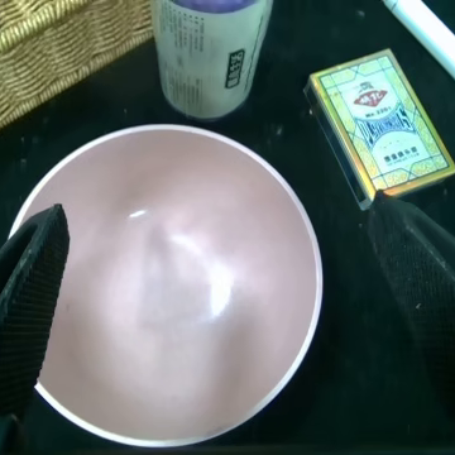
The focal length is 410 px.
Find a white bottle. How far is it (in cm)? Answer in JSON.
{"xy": [209, 30], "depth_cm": 19.7}
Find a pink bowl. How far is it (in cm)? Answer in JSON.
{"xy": [188, 307], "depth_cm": 24.9}
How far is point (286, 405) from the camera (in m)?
0.24
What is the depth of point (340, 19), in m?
0.30
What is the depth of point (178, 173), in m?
0.23
